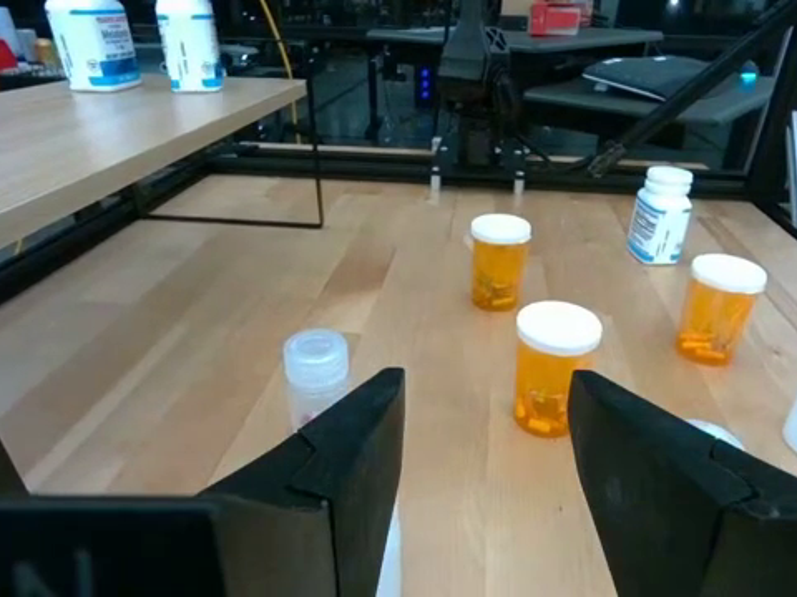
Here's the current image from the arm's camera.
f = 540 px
Trimming one side off the image so that the white medicine bottle @ (x=663, y=206) stays in, which side goes, the left or right?
Answer:
left
Coming at the white medicine bottle @ (x=663, y=206) from the side nearest the gripper: is that from the right or left in the image?
Answer:
left
